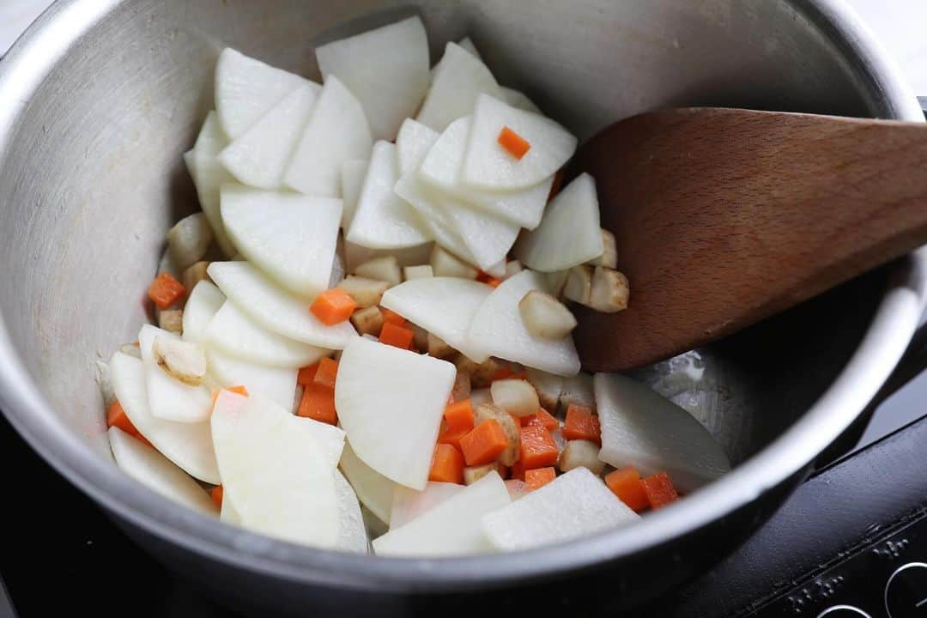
<question>Estimate the camera's range to the sliced white radish at (558, 512). (Unit: inches) Answer in JSON.</question>
<answer>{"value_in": 13.3}</answer>
<question>Could you tell me whether the chopped root vegetable at (545, 316) would fit into a gap 1.1 inches wide? Answer in JSON.</question>
<answer>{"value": true}</answer>
<question>how long the chopped root vegetable at (545, 316) in real life
(Unit: inches) Answer in JSON.</question>
<answer>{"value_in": 0.7}</answer>
<question>Find the distance between the chopped root vegetable at (545, 316) and the camera. (Unit: inches) Answer in JSON.</question>
<answer>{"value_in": 15.6}</answer>
